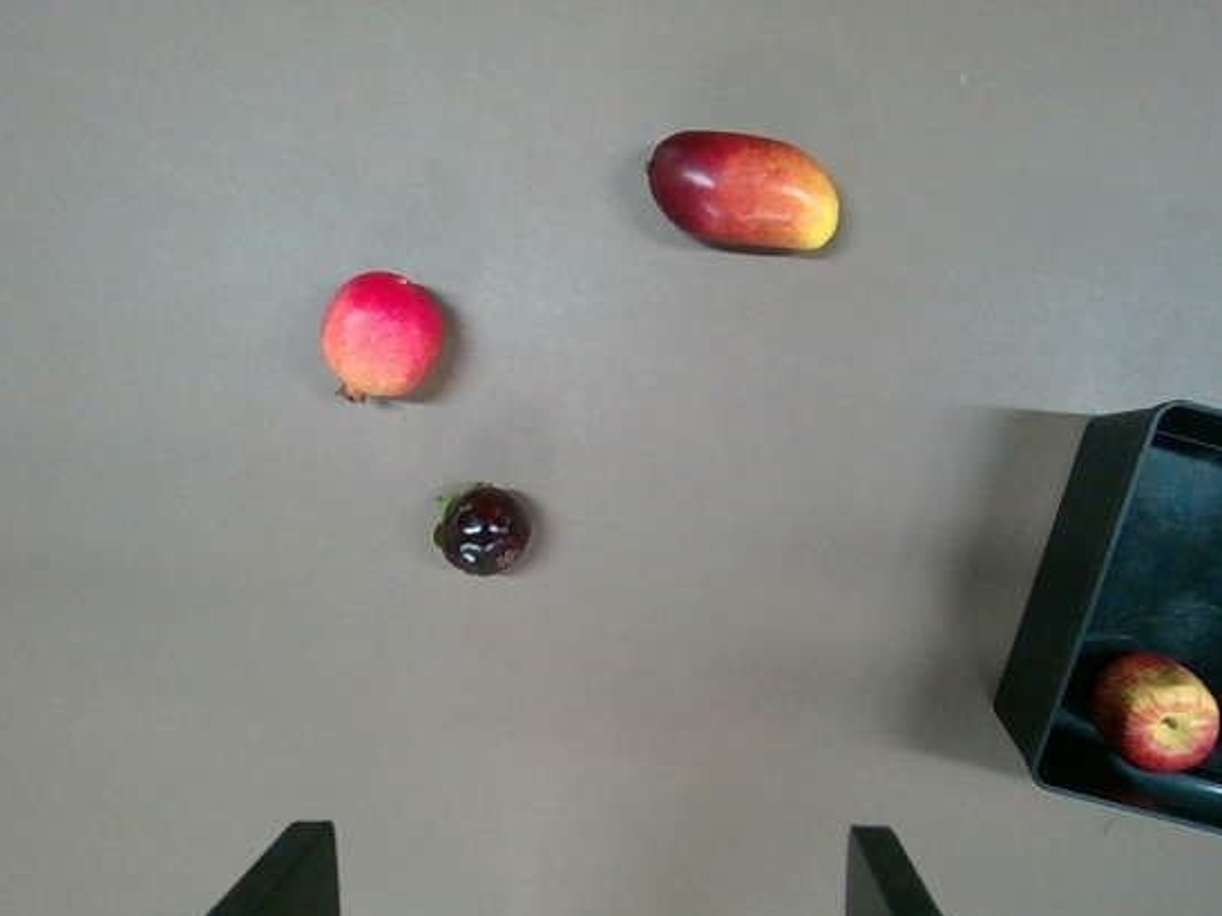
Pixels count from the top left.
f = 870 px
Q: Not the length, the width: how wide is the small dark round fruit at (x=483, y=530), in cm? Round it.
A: I'd put it at 6 centimetres.
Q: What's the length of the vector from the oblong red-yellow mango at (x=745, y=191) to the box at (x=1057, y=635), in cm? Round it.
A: Best guess: 34 centimetres.
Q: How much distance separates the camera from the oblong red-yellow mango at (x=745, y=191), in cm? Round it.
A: Estimated at 52 centimetres.
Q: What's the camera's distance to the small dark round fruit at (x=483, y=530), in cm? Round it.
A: Estimated at 57 centimetres.
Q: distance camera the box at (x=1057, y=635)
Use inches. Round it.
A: Around 21 inches.
